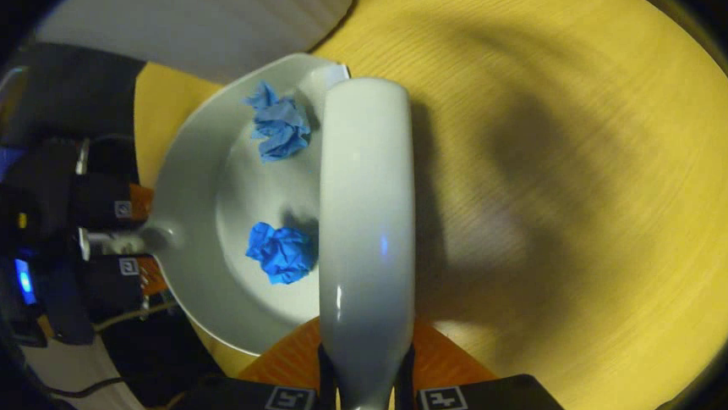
So is the point at (380,285) further from the camera than 22 cm, would you say?
Nope.
So is the point at (308,335) further from the camera than 20 cm, would you say?
Nope.
So is the point at (436,336) further from the camera than 26 cm, would you say?
Nope.
So is the point at (412,87) further from the camera than 30 cm, would you say?
Nope.
